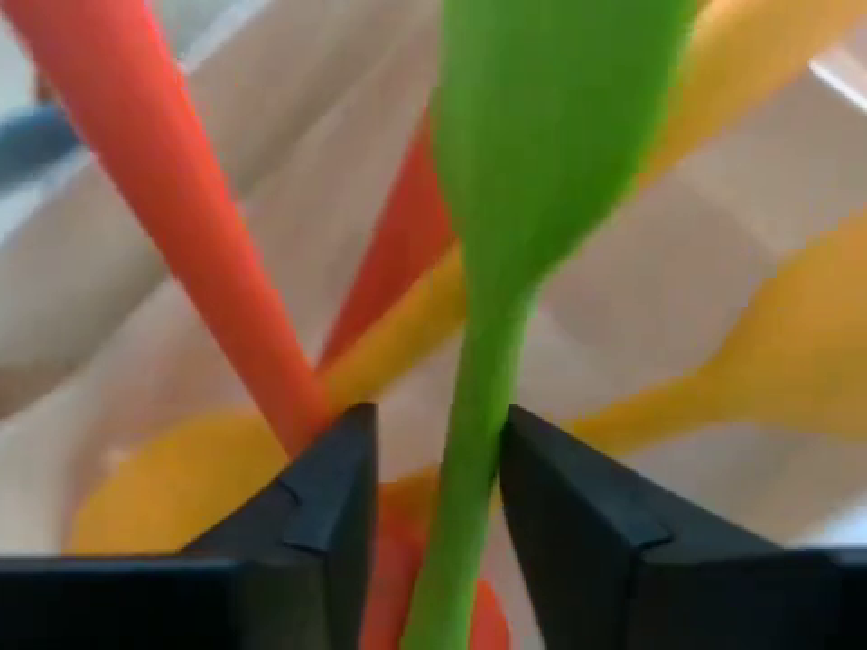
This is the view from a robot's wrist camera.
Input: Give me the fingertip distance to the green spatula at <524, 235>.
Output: 42 mm
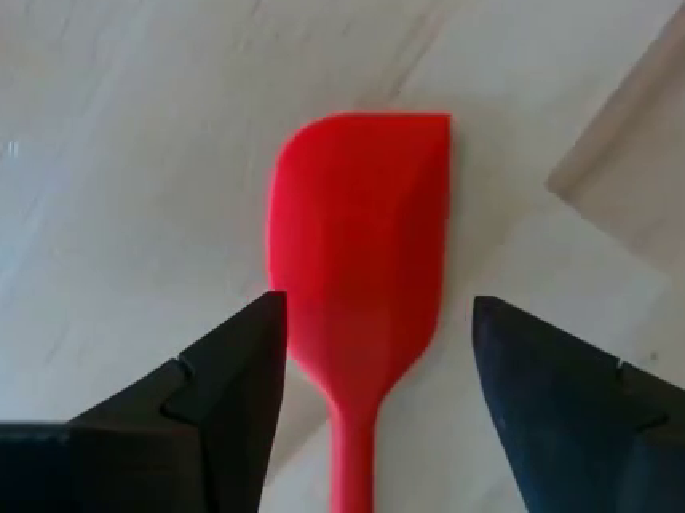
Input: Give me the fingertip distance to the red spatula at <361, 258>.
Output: 14 mm
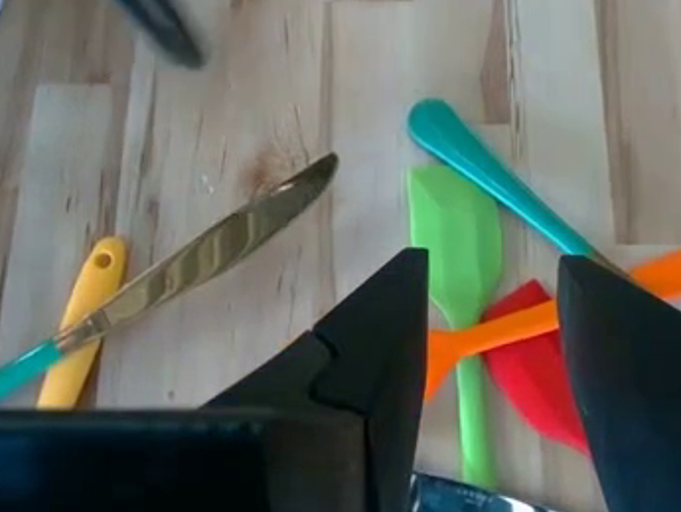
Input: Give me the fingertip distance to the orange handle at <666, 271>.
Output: 189 mm
